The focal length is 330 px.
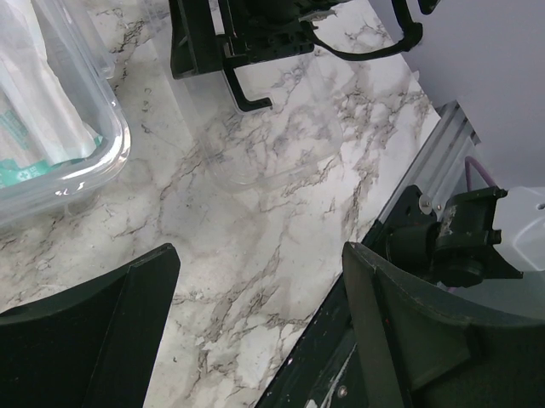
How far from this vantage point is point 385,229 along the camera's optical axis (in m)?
0.427

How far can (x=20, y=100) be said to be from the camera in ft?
0.465

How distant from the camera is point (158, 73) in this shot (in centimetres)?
30.1

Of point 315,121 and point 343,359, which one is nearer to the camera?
point 343,359

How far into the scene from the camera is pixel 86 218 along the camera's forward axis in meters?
0.254

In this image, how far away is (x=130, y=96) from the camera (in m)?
0.285

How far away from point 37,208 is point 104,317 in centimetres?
8.6

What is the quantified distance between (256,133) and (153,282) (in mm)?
253

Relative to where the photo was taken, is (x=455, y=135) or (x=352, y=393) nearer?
(x=352, y=393)

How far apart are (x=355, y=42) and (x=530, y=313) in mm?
468

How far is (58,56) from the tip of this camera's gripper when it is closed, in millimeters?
130

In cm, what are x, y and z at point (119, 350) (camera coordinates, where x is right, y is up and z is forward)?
(-4.4, -4.0, 9.3)

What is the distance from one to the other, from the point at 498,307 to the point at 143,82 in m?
0.582

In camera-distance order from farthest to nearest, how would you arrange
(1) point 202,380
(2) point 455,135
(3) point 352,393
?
1. (2) point 455,135
2. (3) point 352,393
3. (1) point 202,380

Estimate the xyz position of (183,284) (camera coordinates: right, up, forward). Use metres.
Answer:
(-0.079, -0.065, 0.286)

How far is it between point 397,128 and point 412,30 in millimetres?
329

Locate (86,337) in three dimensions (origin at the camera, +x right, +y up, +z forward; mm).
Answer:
(-44, -30, 77)

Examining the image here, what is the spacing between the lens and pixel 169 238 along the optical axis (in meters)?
0.285

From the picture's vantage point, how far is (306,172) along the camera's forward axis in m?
0.376

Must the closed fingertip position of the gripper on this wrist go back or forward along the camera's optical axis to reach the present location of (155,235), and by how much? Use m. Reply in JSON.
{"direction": "forward", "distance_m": 0.130}

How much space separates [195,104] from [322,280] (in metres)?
0.225

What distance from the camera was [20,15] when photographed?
14.8 centimetres

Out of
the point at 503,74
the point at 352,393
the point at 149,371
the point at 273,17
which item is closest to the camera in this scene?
the point at 149,371

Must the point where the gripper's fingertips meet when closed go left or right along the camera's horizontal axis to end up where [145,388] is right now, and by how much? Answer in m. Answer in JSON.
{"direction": "left", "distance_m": 0.037}

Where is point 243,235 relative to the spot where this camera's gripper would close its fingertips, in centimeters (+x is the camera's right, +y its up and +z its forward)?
(-2.4, -0.8, 17.4)

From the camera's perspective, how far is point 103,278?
0.330ft

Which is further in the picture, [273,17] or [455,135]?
[455,135]
